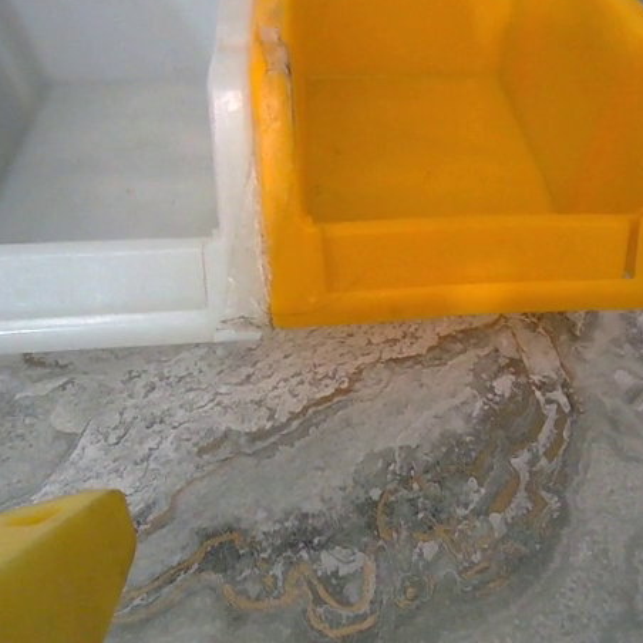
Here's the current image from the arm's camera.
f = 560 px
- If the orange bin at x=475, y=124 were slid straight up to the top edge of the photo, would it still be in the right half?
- yes
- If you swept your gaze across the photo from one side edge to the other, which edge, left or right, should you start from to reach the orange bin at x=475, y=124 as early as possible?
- right
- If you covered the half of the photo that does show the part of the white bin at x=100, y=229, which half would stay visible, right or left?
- right
